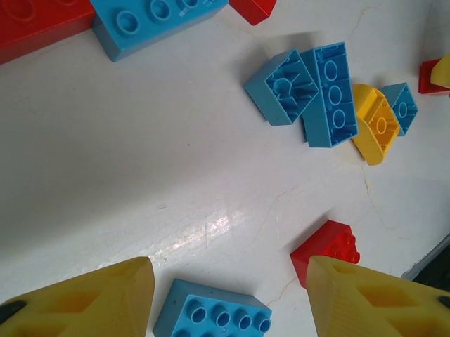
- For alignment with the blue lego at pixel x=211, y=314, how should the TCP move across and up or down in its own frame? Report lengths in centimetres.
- 0.9 centimetres left, 6.4 centimetres down
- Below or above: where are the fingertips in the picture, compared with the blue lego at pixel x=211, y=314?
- above
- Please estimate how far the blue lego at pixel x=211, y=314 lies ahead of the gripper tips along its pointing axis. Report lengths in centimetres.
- about 3.0 centimetres
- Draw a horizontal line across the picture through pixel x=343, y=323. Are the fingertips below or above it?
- above
